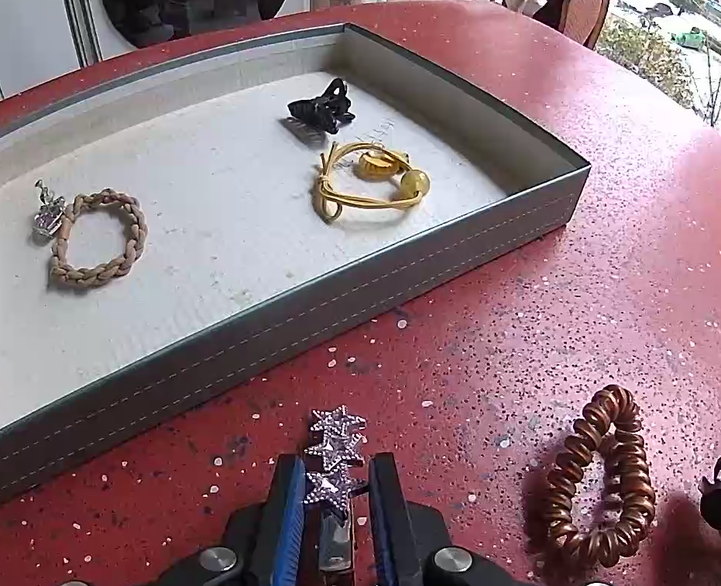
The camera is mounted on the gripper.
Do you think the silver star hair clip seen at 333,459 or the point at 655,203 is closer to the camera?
silver star hair clip seen at 333,459
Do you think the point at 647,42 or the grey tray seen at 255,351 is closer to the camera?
grey tray seen at 255,351
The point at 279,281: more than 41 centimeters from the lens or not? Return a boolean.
False
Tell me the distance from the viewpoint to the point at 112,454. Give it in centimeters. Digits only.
14
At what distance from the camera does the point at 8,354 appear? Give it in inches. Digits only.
6
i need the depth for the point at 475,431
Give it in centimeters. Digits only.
15
